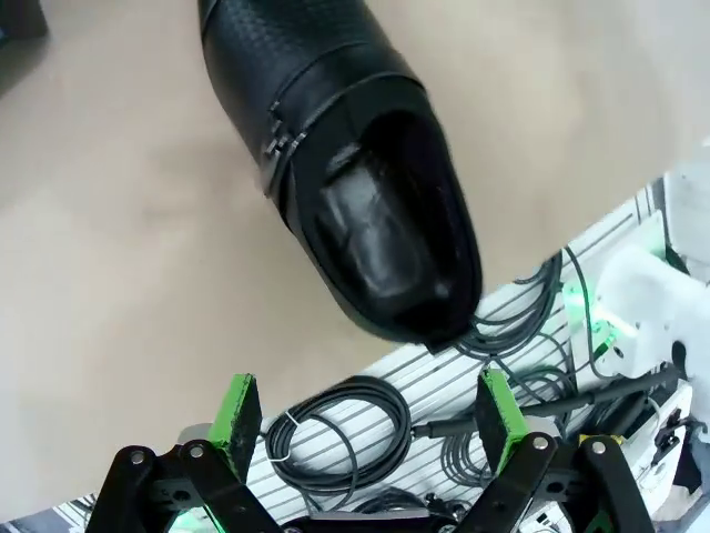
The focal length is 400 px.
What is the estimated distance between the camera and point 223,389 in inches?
10.16

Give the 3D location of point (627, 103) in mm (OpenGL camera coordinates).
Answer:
(243, 164, -281)

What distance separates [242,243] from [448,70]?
17.5cm

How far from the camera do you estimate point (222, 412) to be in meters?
0.113

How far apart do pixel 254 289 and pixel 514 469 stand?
0.195 meters

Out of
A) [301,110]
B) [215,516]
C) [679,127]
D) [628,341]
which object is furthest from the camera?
[628,341]

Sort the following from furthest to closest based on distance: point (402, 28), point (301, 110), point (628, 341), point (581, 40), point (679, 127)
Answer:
1. point (628, 341)
2. point (679, 127)
3. point (581, 40)
4. point (402, 28)
5. point (301, 110)

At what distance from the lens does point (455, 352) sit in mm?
477

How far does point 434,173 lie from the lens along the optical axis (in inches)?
6.35

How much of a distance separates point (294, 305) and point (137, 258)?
0.346 ft

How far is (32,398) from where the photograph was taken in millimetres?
218

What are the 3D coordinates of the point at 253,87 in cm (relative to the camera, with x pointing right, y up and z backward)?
(-4.7, 8.6, -15.6)

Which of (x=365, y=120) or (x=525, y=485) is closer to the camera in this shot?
(x=525, y=485)

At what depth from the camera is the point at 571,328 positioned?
50.4 centimetres

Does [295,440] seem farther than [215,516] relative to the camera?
Yes

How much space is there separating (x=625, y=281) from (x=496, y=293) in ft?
0.654

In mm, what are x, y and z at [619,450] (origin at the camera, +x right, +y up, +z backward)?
(69, -45, -85)

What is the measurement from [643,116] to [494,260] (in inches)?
8.82

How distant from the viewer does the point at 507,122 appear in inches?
10.11

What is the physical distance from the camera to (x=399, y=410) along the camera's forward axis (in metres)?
0.464

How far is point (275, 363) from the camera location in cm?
26.3

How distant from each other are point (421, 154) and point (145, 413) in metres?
0.248
